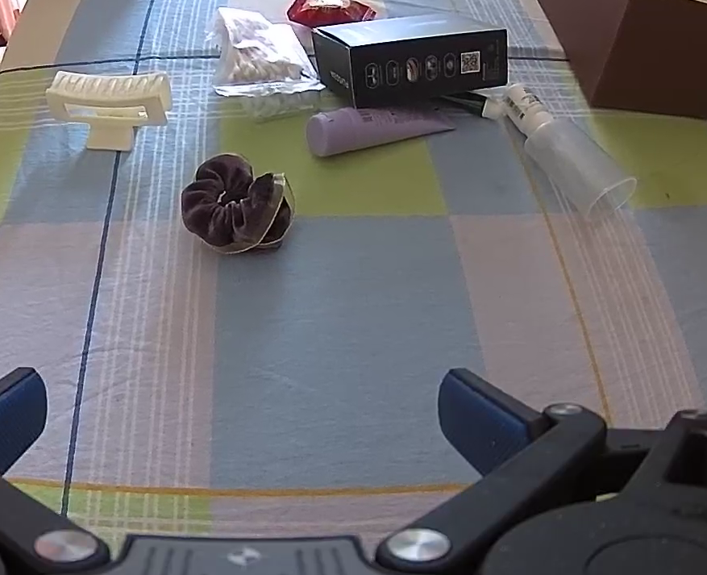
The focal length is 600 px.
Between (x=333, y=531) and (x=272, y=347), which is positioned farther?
(x=272, y=347)

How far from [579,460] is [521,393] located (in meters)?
0.251

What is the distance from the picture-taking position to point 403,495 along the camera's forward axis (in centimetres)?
29.1

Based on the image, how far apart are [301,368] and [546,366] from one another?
143mm

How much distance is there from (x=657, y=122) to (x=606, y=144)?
77 mm

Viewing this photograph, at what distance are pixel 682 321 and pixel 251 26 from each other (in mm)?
370

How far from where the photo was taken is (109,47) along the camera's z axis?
45.8cm

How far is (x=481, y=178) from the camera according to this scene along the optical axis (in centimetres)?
41.6

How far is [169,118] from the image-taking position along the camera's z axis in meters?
0.421

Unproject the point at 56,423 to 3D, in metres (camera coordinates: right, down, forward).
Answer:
(-0.154, 0.076, 0.286)

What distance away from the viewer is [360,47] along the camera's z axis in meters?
0.379

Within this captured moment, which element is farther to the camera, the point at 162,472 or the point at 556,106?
the point at 556,106

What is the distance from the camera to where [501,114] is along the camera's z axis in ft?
1.478

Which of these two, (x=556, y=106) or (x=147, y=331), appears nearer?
(x=147, y=331)

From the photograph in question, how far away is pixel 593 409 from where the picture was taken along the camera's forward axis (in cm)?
32.7

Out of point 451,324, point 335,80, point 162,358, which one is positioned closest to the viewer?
point 162,358

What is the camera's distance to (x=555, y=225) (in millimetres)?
400

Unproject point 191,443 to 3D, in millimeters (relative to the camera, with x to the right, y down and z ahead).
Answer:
(-80, 81, 292)

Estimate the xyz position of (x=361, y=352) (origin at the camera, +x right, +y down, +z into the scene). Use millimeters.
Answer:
(5, 36, 333)

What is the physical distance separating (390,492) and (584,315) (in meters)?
0.165

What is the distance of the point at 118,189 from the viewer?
0.378m

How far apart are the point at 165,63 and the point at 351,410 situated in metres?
0.325

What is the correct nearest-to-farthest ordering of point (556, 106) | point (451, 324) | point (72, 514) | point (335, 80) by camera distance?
point (72, 514) < point (451, 324) < point (335, 80) < point (556, 106)
